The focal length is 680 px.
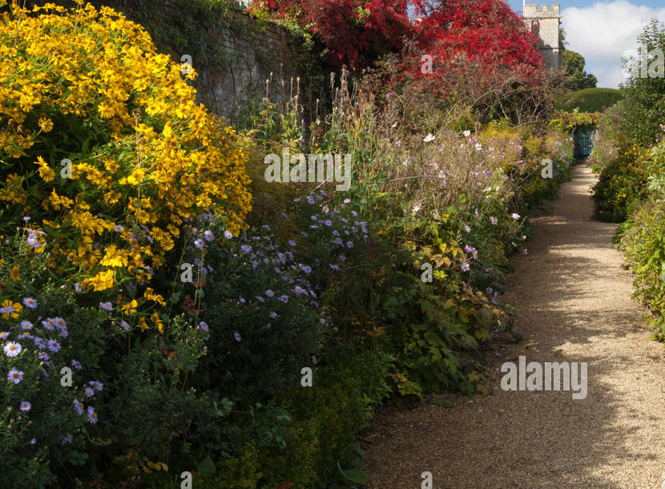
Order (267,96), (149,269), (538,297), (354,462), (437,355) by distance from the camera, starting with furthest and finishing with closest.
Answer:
(267,96) > (538,297) > (437,355) > (354,462) > (149,269)

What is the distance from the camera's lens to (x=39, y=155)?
128 inches

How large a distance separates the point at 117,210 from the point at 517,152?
8378 millimetres

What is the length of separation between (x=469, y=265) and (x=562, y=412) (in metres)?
1.54

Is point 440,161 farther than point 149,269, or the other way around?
point 440,161

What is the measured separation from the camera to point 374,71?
39.9 ft

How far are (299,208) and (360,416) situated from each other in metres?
1.55

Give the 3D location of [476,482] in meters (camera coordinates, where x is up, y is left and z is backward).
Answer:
(-1.25, -0.75, -3.71)

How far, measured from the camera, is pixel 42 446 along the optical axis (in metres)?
2.04

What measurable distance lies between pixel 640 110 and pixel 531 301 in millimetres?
9044

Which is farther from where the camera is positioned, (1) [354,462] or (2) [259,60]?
(2) [259,60]

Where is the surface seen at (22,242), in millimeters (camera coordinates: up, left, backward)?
(8, 1213, -2637)

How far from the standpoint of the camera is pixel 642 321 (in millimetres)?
6343

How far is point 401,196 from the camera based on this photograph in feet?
20.4

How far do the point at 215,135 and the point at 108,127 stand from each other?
0.52 metres

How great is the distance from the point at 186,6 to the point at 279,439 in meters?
6.75

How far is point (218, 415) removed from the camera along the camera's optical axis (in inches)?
108

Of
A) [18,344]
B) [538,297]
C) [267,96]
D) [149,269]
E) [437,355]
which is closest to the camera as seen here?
[18,344]

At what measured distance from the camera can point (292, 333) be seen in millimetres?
3277

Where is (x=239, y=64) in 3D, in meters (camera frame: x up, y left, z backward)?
(2.56, 1.33, -9.54)

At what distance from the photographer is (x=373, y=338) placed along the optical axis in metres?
4.56

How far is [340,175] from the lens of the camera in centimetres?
576

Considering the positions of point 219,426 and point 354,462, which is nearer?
point 219,426
